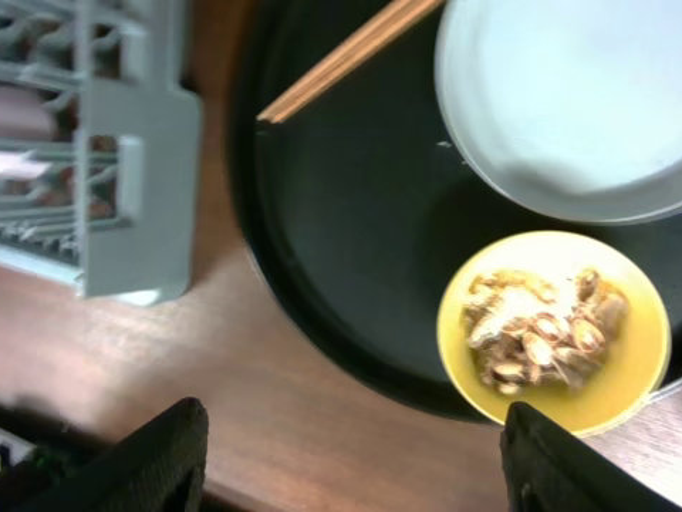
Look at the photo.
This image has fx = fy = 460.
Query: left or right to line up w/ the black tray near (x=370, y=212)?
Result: Right
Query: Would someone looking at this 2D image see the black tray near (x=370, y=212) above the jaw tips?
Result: Yes
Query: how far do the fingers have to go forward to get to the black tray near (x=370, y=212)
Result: 24.6 cm
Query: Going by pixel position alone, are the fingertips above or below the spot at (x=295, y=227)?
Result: Below
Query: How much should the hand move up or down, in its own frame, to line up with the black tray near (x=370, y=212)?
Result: Down: 4.0 cm
